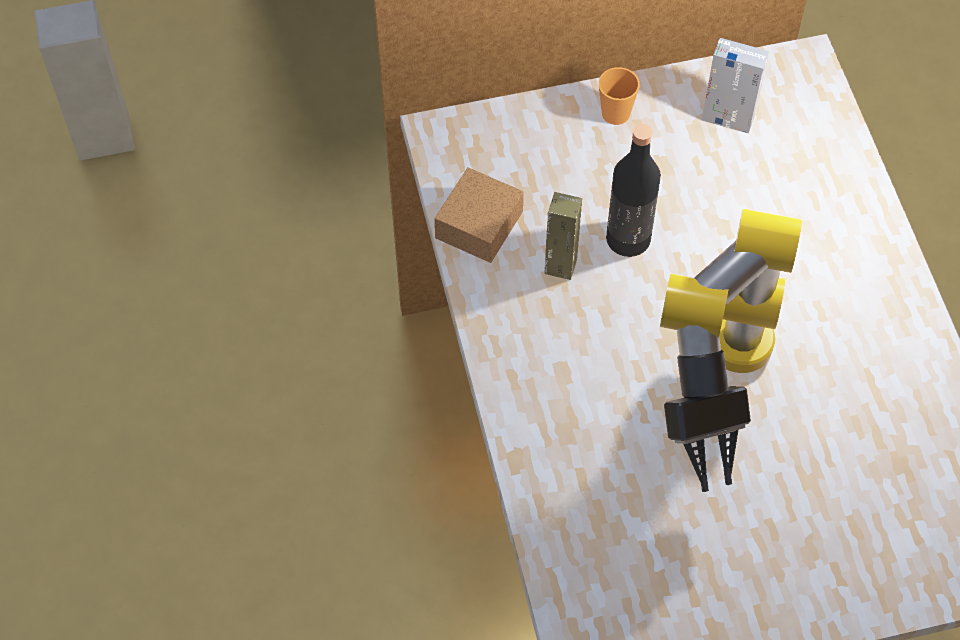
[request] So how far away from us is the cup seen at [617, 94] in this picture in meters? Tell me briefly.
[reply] Looks like 2.99 m.
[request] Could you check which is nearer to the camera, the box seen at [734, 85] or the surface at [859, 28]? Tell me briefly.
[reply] Going with the box seen at [734, 85].
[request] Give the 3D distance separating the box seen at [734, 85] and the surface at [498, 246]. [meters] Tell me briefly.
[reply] About 0.49 m apart.
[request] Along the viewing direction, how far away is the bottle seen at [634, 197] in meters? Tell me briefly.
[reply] It's about 2.70 m away.
